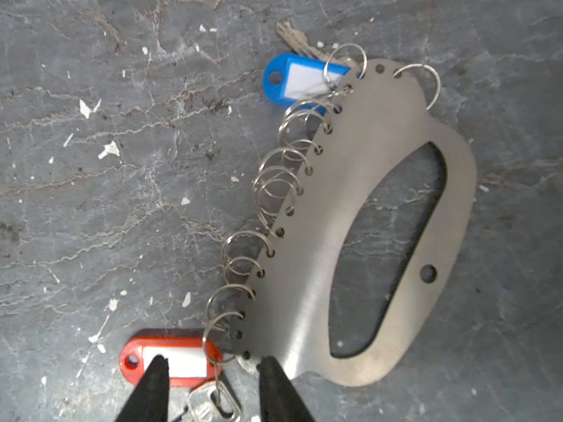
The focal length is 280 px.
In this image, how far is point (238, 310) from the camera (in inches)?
5.36

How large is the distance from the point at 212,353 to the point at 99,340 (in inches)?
2.19

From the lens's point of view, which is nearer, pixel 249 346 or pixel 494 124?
pixel 249 346

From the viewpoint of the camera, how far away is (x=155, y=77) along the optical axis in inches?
5.30

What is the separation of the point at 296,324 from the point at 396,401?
0.06 m

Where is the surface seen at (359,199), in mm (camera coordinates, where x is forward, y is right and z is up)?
(150, 35, 5)

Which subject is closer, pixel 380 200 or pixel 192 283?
pixel 192 283

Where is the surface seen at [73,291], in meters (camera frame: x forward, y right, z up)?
(0.121, -0.102, -0.038)

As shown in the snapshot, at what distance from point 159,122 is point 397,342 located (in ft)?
0.50

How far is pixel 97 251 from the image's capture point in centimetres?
12.5

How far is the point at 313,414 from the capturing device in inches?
5.59

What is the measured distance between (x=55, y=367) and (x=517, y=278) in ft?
0.74

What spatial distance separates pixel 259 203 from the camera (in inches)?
5.59

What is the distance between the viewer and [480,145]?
0.17 metres

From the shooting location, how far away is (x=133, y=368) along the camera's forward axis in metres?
0.12

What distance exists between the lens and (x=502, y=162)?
0.17 m

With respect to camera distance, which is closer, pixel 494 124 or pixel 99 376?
pixel 99 376

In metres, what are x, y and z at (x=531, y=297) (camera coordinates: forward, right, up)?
(0.165, 0.112, -0.037)

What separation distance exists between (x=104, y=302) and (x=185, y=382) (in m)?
0.05

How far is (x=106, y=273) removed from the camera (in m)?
0.12
